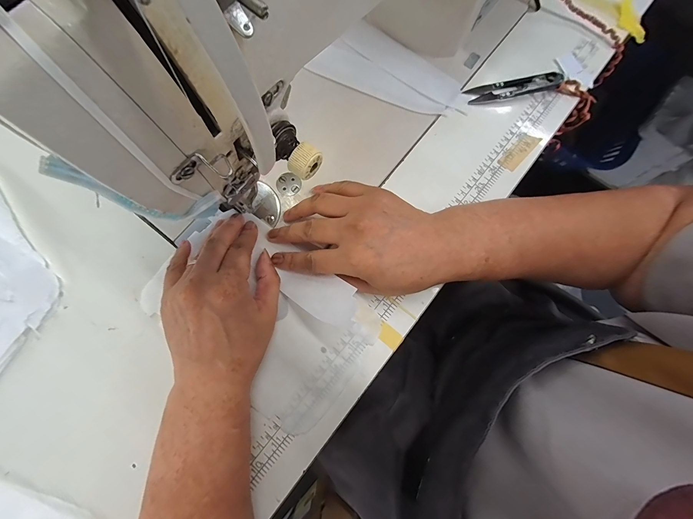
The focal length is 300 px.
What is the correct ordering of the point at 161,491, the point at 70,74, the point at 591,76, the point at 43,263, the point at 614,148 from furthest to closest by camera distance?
1. the point at 614,148
2. the point at 591,76
3. the point at 43,263
4. the point at 161,491
5. the point at 70,74

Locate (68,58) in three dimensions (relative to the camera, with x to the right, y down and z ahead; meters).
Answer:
(-0.078, -0.057, 0.086)

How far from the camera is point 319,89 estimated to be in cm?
32.9

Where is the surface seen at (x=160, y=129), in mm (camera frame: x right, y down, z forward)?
(-72, -50, 117)

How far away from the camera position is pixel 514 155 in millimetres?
316

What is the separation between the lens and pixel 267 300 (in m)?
0.257

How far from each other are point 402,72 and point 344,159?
0.110 m

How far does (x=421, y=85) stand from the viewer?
12.88 inches

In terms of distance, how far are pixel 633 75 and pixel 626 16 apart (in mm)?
668

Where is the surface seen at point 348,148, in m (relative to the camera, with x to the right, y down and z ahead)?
(0.002, -0.129, 0.351)

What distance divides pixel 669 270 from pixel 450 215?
166 millimetres

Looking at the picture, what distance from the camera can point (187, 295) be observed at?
21.4 centimetres

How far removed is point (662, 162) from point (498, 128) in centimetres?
70.0

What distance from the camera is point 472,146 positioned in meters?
0.319

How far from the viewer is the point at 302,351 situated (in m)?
0.271

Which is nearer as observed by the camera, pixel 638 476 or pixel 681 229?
pixel 638 476

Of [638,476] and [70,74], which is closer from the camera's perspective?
[70,74]

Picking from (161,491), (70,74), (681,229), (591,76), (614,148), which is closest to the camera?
(70,74)

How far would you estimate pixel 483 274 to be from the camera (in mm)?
250

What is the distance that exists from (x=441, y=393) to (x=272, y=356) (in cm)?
20.7

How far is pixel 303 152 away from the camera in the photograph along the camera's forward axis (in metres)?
0.168

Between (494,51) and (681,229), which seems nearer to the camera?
(681,229)

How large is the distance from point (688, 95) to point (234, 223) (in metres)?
1.062
